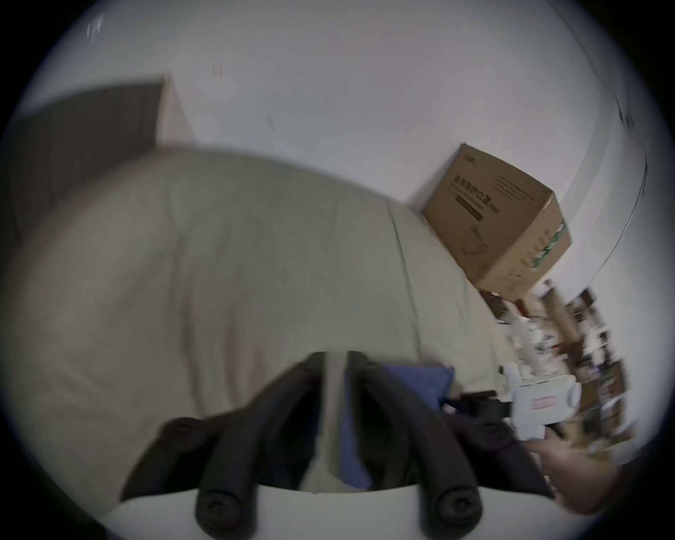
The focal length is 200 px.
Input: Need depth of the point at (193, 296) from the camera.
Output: Seen from the camera, the point at (193, 296) lies at a depth of 228 millimeters.
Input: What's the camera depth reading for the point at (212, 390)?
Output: The point at (212, 390) lies at roughly 163 millimeters from the camera.
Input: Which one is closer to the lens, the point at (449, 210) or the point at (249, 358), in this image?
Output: From the camera's viewpoint, the closer of the point at (449, 210) and the point at (249, 358) is the point at (249, 358).
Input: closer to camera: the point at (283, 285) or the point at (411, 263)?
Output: Depth-wise, of the point at (283, 285) and the point at (411, 263), the nearer is the point at (283, 285).
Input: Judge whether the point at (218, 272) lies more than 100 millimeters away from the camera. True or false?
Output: true
